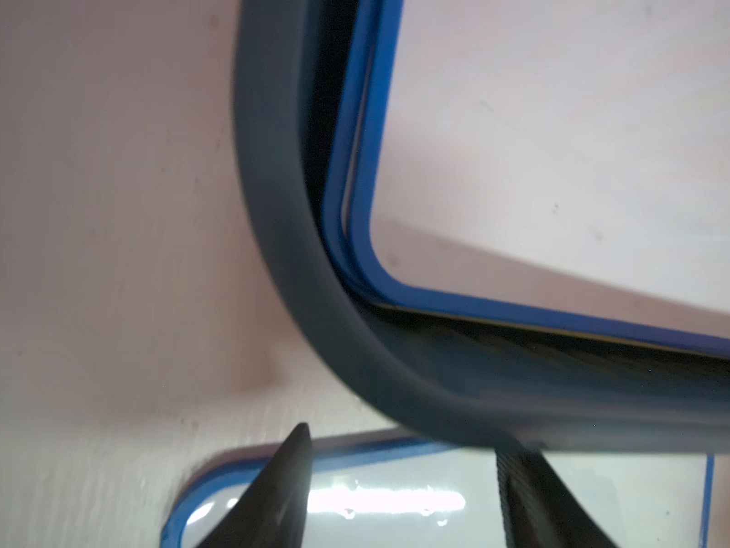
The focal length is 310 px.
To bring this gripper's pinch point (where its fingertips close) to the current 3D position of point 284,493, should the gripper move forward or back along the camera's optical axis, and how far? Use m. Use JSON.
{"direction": "back", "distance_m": 0.021}

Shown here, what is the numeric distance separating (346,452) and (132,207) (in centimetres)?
10.8

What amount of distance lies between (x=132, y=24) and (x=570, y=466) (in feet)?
0.809

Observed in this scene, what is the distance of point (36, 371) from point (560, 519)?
5.54 inches

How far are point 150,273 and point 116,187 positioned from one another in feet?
0.083

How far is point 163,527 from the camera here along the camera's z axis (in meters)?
0.109

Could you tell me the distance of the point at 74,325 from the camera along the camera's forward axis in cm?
9.9

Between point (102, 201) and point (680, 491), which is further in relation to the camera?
point (680, 491)

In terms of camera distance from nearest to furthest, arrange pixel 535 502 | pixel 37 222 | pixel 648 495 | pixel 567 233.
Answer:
pixel 535 502
pixel 37 222
pixel 567 233
pixel 648 495

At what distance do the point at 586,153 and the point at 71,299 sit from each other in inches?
7.39

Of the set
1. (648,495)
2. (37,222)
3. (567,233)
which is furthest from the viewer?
(648,495)

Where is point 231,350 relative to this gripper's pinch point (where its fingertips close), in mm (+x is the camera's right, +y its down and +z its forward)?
(-54, -25, 15)

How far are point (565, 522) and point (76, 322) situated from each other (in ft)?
0.445

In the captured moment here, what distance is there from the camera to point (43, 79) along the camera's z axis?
0.092 meters

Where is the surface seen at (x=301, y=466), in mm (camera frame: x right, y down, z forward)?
(-17, 49, 86)

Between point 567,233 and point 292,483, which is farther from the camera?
point 567,233

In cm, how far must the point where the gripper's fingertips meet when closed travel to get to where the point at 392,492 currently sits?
4.9

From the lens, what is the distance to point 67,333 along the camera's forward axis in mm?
99

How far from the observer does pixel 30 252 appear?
0.095m

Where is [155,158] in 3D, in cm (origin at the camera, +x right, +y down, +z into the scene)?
(-6.4, -3.3, 10.0)

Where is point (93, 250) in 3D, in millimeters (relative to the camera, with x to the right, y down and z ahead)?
(-80, -7, 98)

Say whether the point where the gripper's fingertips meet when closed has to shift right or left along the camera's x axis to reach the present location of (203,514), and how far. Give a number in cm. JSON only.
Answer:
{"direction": "left", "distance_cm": 6.4}

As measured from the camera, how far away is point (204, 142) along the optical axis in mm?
103

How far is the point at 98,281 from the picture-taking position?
0.327ft

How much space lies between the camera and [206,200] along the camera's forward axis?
0.104m

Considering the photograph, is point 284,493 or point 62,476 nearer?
point 284,493

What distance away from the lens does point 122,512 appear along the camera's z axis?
0.106 meters
